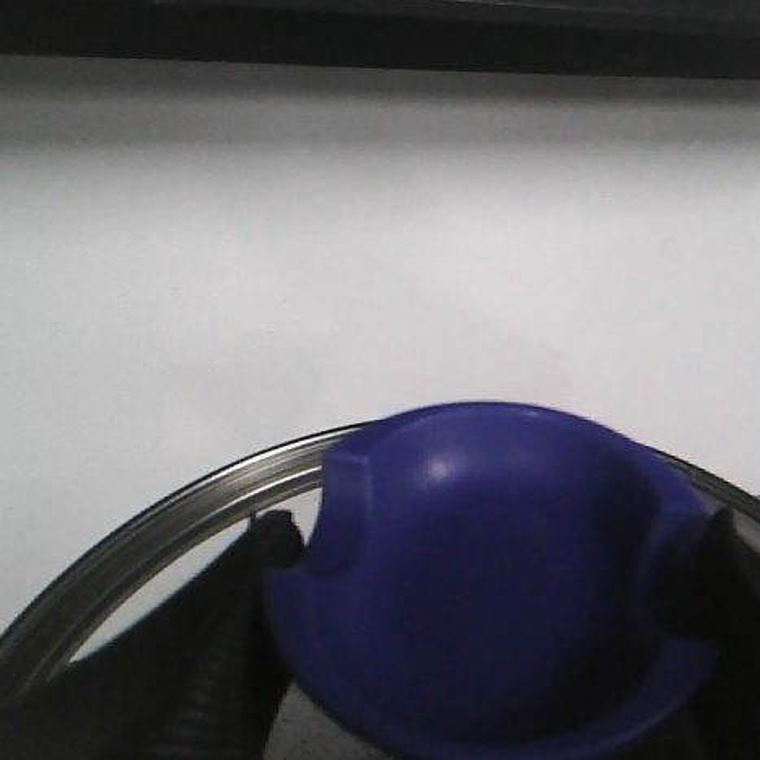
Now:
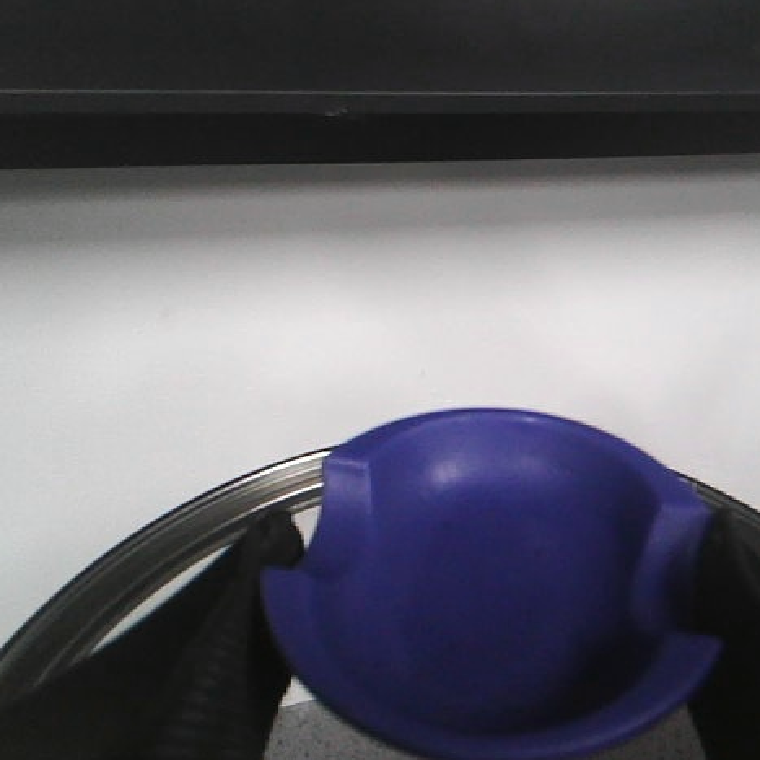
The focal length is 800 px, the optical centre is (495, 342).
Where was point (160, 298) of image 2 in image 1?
out of view
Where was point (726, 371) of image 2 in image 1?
[598, 299]
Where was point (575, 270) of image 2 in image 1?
[447, 193]
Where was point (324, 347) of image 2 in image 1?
[176, 266]
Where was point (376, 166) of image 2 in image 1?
[228, 70]
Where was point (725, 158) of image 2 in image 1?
[598, 82]
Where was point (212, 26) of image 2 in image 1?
out of view
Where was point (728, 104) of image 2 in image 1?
[594, 21]
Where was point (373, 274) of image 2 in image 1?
[228, 189]
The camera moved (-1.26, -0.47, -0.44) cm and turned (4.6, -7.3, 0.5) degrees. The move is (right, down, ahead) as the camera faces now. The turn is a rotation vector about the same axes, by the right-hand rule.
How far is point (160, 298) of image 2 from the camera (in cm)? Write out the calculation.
Same point in image 1: out of view, so can't triangulate
Estimated depth ~ 30.9 cm
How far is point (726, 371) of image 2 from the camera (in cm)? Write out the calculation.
Same point in image 1: (598, 299)
Lens distortion: small
Corrected for the turn = (598, 299) rotated by (-4.6, 7.3, -0.5) degrees = (704, 362)
Shift in x = 704 - 726 = -22 px
Pixels from centre = 704 - 495 = 209 px
Depth = (focal length * move right - pixels from centre * move ahead) / shift = (800 * (-1.26) - 209 * (-0.44)) / (-22) = (-1008 - (-91.96)) / (-22) = -916.04 / (-22) = 41.6 cm
